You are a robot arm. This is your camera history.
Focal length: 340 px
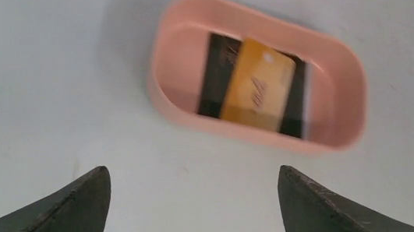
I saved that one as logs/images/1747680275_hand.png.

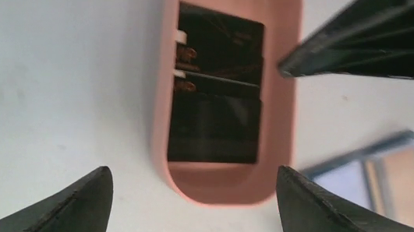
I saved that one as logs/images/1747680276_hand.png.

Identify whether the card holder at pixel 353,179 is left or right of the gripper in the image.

right

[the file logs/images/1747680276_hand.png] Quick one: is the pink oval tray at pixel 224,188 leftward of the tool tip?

no

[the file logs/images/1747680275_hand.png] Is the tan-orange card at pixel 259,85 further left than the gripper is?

no

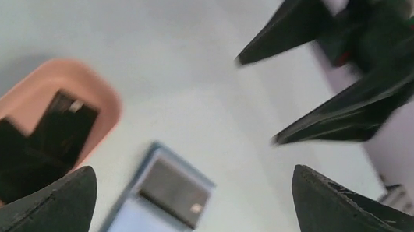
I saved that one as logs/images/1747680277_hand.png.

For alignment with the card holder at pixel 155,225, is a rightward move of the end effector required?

no

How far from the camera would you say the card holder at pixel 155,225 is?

15.3 inches

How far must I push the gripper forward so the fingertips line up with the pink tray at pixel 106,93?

8.1 inches

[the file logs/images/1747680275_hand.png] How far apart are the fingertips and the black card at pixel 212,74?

6.1 inches

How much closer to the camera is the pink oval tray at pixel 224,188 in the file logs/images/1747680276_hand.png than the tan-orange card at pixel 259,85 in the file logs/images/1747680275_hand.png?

1.7 inches

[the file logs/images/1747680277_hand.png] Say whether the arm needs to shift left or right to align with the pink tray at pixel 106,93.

left

